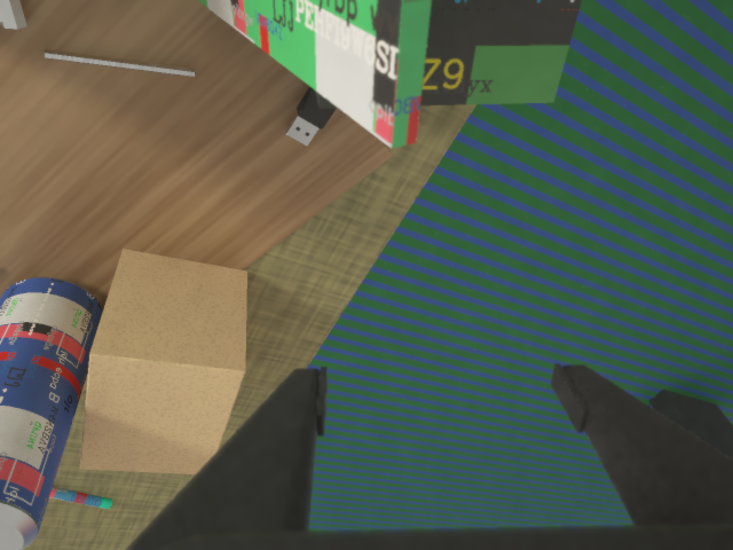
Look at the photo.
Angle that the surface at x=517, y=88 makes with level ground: 0 deg
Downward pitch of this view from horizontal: 49 deg
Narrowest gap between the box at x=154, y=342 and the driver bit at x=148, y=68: 9.9 cm
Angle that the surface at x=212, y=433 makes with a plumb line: 90 deg
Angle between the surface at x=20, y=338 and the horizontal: 90 deg
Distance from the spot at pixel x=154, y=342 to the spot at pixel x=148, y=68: 12.3 cm
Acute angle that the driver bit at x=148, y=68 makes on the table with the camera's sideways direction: 11 deg
